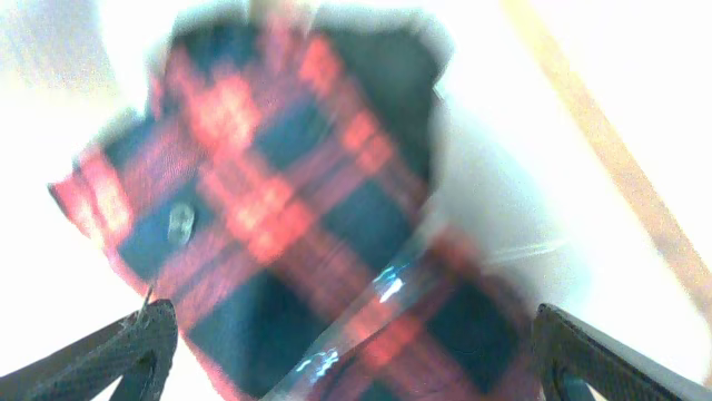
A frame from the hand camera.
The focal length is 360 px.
**Question:** What's the forward offset of the plaid garment seen at 278,140 from the fingertips along the tool axis (inches)?
**Answer:** About 4.9 inches along the axis.

**Question:** What is the up/down distance the TCP must travel in the tool frame to align with the plaid garment seen at 278,140 (inches)?
**Answer:** Around 0.7 inches up, I think.

**Question:** Where's the plaid garment seen at 278,140 relative to the claw, left or right?
**Answer:** The plaid garment seen at 278,140? left.

